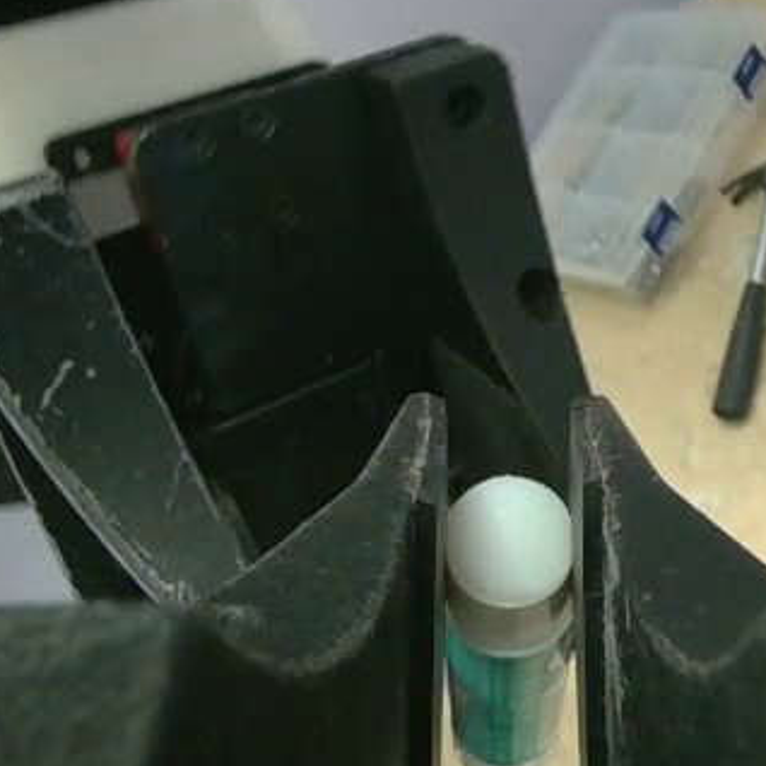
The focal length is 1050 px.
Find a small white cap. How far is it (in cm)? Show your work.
Position in the image: (509, 519)
Endpoints: (509, 478), (509, 608)
Apparent size = 608 - 478 = 130 px
Real size ≈ 1.6 cm
Distance = focal length × real size / apparent size = 1050 × 1.6 / 130 = 12.9 cm
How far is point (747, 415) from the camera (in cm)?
55.5
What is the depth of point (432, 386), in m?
0.188
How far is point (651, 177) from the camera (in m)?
0.639
